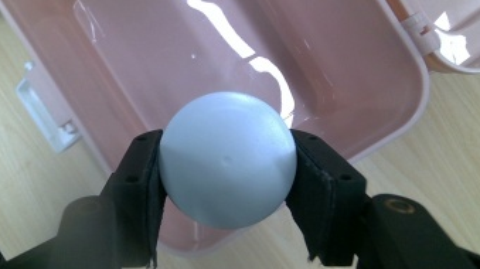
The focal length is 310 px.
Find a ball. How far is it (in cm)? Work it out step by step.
Location: (227, 146)
Edge pixels: (159, 160), (296, 160)
Size in pixels = 296 - 159 = 137 px
Physical size ≈ 3.8 cm
Distance = focal length * physical size / size in pixels = 310 * 3.8 / 137 = 8.6 cm
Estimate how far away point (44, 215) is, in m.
0.286
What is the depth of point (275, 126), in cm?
8.4
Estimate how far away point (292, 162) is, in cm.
8.5
